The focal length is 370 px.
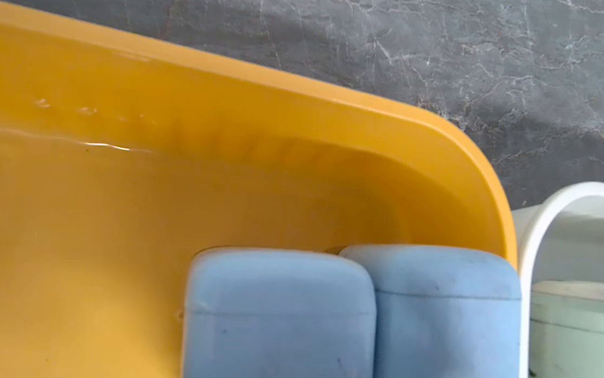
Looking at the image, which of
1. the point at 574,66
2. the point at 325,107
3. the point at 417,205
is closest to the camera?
the point at 325,107

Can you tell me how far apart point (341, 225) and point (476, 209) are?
0.213ft

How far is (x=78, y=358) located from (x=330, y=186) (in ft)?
0.415

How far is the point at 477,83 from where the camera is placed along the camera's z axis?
0.229 metres

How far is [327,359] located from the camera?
94 millimetres

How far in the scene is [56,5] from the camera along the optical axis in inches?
6.49

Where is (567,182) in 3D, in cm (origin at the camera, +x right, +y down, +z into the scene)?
(18.1, -0.4, 24.2)

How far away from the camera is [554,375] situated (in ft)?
0.431

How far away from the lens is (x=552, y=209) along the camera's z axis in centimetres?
14.8

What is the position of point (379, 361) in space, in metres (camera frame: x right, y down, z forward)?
(0.023, 0.048, 0.104)

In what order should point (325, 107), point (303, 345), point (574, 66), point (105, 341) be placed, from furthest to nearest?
point (574, 66)
point (105, 341)
point (325, 107)
point (303, 345)

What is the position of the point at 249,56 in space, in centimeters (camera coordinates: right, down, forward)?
(-2.5, -6.1, 18.7)

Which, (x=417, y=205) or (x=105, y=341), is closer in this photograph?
(x=105, y=341)

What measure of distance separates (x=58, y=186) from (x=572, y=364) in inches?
8.17

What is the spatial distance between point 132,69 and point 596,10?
1.072 ft

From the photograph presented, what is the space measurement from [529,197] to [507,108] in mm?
56

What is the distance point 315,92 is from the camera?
0.122 metres

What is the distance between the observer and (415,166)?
0.151 metres

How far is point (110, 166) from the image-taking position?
0.156m

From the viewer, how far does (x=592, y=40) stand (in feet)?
0.874

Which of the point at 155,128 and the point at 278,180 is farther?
the point at 278,180

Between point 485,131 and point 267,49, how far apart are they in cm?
14.0
